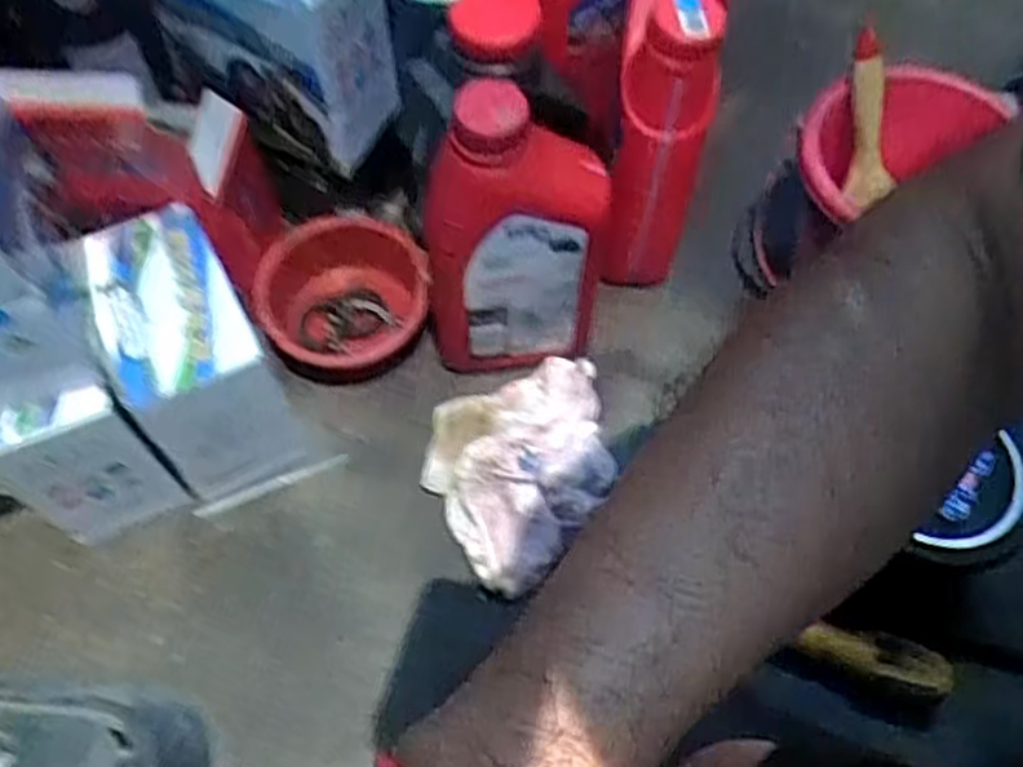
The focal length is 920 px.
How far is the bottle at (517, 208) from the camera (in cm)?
54.6
